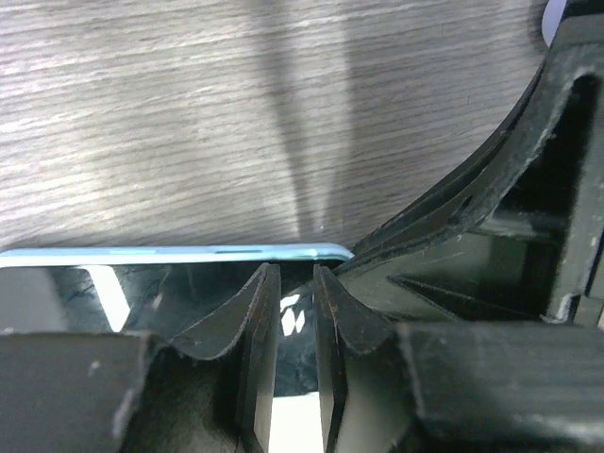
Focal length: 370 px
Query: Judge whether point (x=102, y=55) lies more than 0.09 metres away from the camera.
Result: yep
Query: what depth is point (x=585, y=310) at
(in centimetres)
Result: approximately 8.8 centimetres
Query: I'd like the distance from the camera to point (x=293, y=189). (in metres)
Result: approximately 0.155 metres
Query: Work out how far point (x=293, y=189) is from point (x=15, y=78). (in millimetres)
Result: approximately 103 millimetres
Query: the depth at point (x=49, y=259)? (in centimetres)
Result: approximately 14.4 centimetres
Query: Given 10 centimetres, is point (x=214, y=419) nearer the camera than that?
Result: yep
